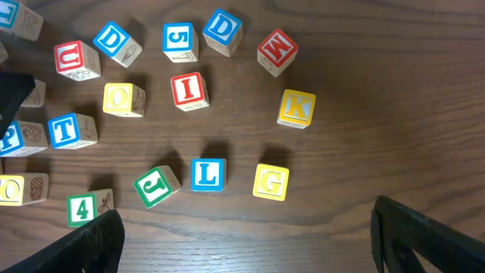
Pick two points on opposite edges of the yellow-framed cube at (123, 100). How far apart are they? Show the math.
Actual size ~ 3.4 cm
Edges: (123, 116), (125, 83)
Apparent size = sqrt((125 - 123)**2 + (116 - 83)**2) = 33 px
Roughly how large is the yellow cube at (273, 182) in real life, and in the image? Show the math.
Actual size ~ 3.0 cm
Edges: (254, 179), (286, 185)
Apparent size = sqrt((286 - 254)**2 + (185 - 179)**2) = 33 px
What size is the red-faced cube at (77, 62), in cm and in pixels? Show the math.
Actual size ~ 4.3 cm
Edges: (74, 41), (80, 81)
Apparent size = sqrt((80 - 74)**2 + (81 - 41)**2) = 40 px
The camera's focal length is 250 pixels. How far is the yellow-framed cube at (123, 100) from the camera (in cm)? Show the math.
Distance = focal length * actual size / apparent size = 250 * 3.4 / 33 = 25.8 cm
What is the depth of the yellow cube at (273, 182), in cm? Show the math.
Distance = focal length * actual size / apparent size = 250 * 3.0 / 33 = 22.7 cm
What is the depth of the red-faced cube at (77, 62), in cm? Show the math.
Distance = focal length * actual size / apparent size = 250 * 4.3 / 40 = 26.9 cm
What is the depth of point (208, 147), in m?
0.266
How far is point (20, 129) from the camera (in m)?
0.251
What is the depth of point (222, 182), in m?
0.232
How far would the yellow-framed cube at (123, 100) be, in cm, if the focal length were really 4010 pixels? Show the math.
Distance = focal length * actual size / apparent size = 4010 * 3.4 / 33 = 413.2 cm
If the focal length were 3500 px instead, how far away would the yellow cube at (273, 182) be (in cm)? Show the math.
Distance = focal length * actual size / apparent size = 3500 * 3.0 / 33 = 318.2 cm
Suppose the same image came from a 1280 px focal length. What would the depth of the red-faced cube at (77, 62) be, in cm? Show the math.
Distance = focal length * actual size / apparent size = 1280 * 4.3 / 40 = 137.6 cm
